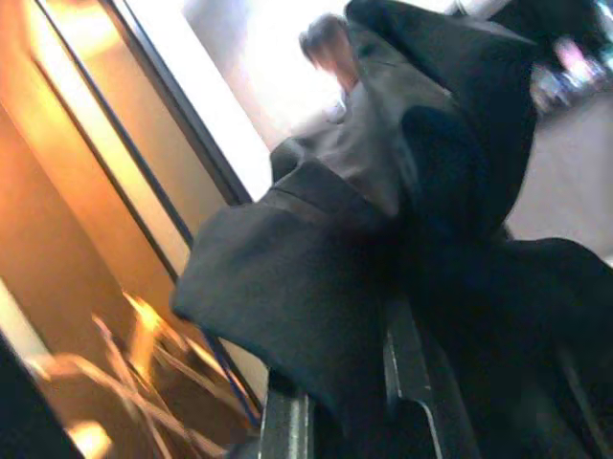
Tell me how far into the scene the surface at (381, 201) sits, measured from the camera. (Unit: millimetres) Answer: 90 mm
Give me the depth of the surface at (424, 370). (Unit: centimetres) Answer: 6.5 cm
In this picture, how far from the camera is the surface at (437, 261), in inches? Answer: 3.8 in
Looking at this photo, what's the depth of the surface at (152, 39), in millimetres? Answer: 1009 mm
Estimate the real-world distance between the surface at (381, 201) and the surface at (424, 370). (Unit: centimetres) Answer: 3.9 cm
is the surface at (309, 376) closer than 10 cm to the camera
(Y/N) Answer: Y
